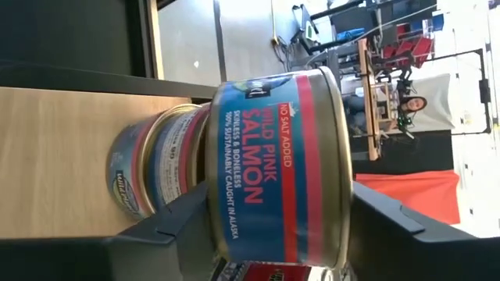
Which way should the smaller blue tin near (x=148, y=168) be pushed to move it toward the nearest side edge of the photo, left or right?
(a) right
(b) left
(b)
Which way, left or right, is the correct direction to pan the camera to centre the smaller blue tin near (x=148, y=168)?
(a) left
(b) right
(a)
